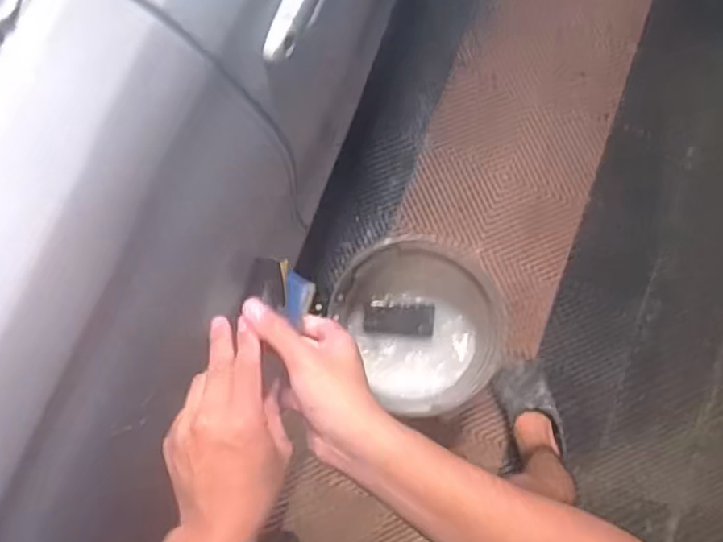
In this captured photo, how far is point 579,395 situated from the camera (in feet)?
4.27

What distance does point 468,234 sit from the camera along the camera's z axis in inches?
54.46

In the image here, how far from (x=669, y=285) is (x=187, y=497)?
1236 millimetres

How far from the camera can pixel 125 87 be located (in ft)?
1.52

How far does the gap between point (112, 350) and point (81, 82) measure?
0.677ft

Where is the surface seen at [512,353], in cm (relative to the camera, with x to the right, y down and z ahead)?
(33.5, 18.4, 131.0)

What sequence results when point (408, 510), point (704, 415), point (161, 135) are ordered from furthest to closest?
point (704, 415)
point (161, 135)
point (408, 510)

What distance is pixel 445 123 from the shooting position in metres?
1.44

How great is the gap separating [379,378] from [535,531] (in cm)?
84.9

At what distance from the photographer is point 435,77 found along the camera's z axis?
1.45 metres

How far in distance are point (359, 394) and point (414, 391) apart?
0.77m

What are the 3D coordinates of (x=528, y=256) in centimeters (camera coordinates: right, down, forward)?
(37.7, -2.8, 135.0)

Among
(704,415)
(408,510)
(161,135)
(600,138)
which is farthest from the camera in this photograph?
(600,138)

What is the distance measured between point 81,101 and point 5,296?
0.459 feet

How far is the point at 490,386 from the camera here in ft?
4.35

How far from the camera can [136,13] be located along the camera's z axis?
45.9 centimetres

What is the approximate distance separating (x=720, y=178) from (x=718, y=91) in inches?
8.22

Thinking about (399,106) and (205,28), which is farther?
(399,106)

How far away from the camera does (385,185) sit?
1.41 meters

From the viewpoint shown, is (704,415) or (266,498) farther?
(704,415)

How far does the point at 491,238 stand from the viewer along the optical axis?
4.488ft

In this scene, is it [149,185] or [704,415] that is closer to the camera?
[149,185]

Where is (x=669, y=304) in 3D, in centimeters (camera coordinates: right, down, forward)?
(70.0, 7.8, 133.0)
